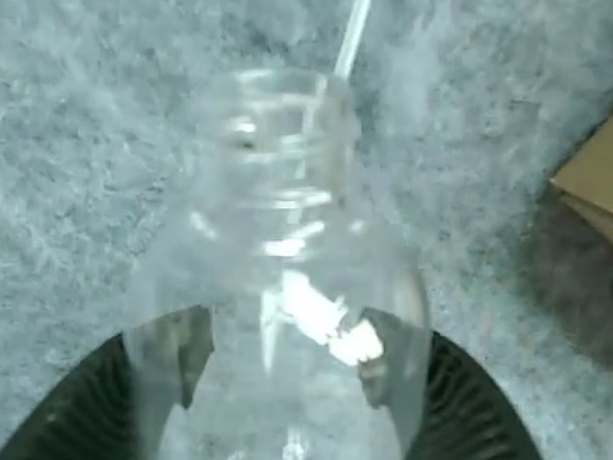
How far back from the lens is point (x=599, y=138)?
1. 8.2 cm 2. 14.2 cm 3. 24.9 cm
2. 14.2 cm
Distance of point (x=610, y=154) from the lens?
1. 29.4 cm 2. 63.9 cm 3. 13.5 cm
3. 13.5 cm
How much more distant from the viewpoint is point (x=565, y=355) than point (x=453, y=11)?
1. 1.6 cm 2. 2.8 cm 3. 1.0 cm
2. 2.8 cm
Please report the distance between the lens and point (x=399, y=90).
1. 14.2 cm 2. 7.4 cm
1. 14.2 cm
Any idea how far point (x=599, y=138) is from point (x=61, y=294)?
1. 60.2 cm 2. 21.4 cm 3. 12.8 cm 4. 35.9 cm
3. 12.8 cm
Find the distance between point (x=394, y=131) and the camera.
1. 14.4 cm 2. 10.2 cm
1. 14.4 cm
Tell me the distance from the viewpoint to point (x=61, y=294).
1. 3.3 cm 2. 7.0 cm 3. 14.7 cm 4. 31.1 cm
3. 14.7 cm
